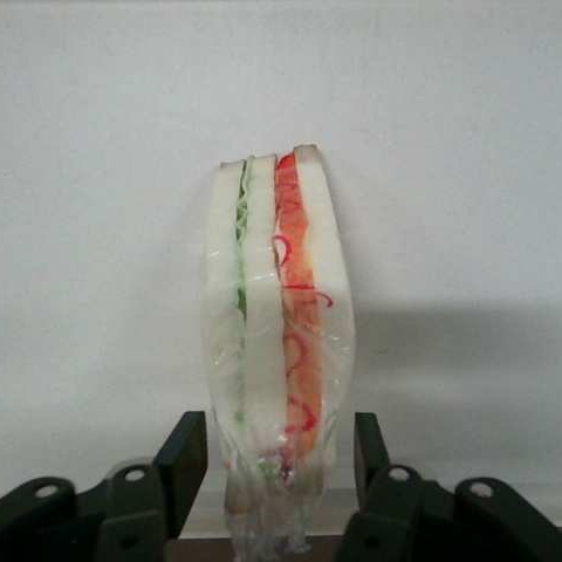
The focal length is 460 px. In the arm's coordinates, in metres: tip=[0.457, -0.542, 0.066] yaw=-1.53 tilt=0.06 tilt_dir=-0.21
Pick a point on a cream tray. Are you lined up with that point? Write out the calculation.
Cream tray: pixel (500, 176)
Going straight down, the gripper lands at: (282, 432)
Gap right in the image ≈ 0.103 m
Gap up in the image ≈ 0.098 m
Image right, in the arm's axes = (cos(yaw), sin(yaw)) = (cos(-1.53), sin(-1.53)) = (0.041, -0.999)
Image up, in the arm's axes = (-sin(yaw), cos(yaw)) = (0.999, 0.041)
Move = gap right × image right + gap up × image up = 0.103 × (0.041, -0.999) + 0.098 × (0.999, 0.041) = (0.102, -0.099) m
Target = tip + move = (0.457, -0.542) + (0.102, -0.099) = (0.559, -0.641) m
Distance to move = √(0.102² + (-0.099)²) = 0.142 m
Lined up (within 0.02 m)? 0.142 ≥ 0.02, so no
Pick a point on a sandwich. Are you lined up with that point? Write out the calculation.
Sandwich: pixel (278, 316)
Going straight down, the gripper lands at: (282, 432)
Gap right in the image ≈ 0.000 m
Gap up in the image ≈ 0.042 m
Image right, in the arm's axes = (cos(yaw), sin(yaw)) = (cos(-1.53), sin(-1.53)) = (0.041, -0.999)
Image up, in the arm's axes = (-sin(yaw), cos(yaw)) = (0.999, 0.041)
Move = gap right × image right + gap up × image up = 0.000 × (0.041, -0.999) + 0.042 × (0.999, 0.041) = (0.042, 0.002) m
Target = tip + move = (0.457, -0.542) + (0.042, 0.002) = (0.499, -0.540) m
Distance to move = √(0.042² + 0.002²) = 0.042 m
Lined up (within 0.02 m)? 0.042 ≥ 0.02, so no
